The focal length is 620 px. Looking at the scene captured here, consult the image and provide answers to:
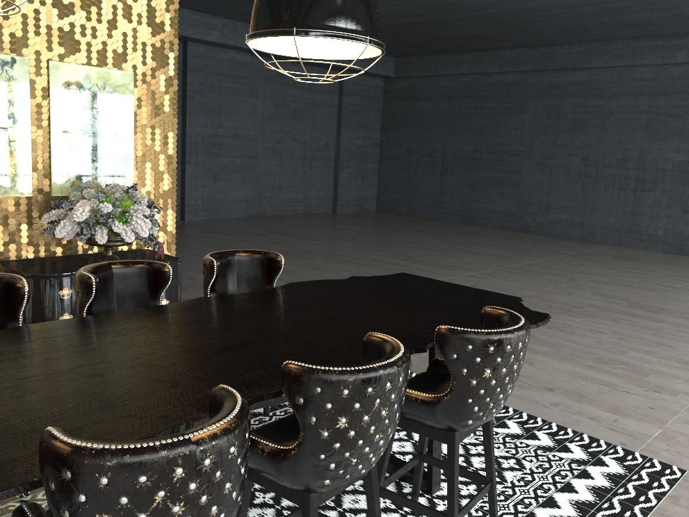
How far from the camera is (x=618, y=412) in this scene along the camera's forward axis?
441 cm

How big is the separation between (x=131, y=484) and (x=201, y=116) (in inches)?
511

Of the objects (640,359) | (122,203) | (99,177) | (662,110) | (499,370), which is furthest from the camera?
(662,110)

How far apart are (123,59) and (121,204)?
1380 millimetres

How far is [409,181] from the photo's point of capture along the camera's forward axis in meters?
17.2

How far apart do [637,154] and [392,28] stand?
5838 millimetres

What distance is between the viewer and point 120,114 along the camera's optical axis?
17.5 feet

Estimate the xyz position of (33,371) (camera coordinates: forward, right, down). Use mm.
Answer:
(2142, -1075, 391)

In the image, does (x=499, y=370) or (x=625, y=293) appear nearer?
(x=499, y=370)

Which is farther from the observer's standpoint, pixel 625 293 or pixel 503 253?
pixel 503 253

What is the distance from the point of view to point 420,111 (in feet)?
55.0

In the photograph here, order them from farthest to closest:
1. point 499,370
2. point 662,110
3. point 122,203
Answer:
point 662,110
point 122,203
point 499,370

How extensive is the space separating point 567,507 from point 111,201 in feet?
12.4

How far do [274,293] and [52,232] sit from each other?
7.41 ft

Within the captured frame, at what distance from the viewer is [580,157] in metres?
13.8

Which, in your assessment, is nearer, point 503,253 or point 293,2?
point 293,2

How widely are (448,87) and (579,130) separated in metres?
3.78

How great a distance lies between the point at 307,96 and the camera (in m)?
15.8

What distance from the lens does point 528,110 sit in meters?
14.6

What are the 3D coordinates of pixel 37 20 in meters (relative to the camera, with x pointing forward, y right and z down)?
(4.77, -2.38, -1.85)

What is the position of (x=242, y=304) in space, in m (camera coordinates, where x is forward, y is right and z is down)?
(3.18, -0.52, 0.24)

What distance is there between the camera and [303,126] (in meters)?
15.9

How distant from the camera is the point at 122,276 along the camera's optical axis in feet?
10.5
